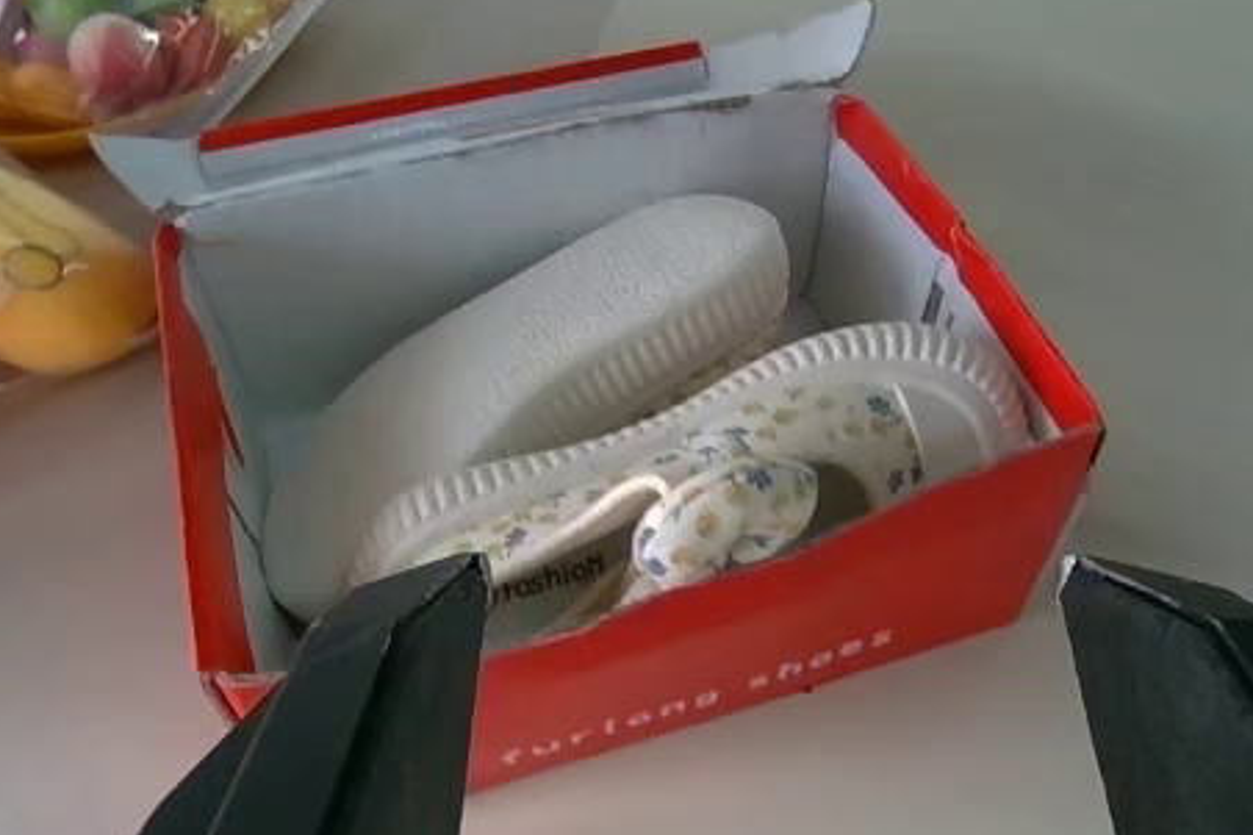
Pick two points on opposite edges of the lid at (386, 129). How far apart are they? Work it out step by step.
True span ≈ 18.9 cm
Edges: (121, 177), (863, 43)
Apparent span = sqrt((863 - 121)^2 + (177 - 43)^2) = 754 px
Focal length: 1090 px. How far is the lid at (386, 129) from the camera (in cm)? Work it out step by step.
Depth = focal length * true span / apparent span = 1090 * 18.9 / 754 = 27.3 cm
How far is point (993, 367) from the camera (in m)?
0.24
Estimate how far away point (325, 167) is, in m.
0.27
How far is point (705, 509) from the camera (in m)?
0.21
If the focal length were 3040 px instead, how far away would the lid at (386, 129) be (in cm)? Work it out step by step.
Depth = focal length * true span / apparent span = 3040 * 18.9 / 754 = 76.2 cm
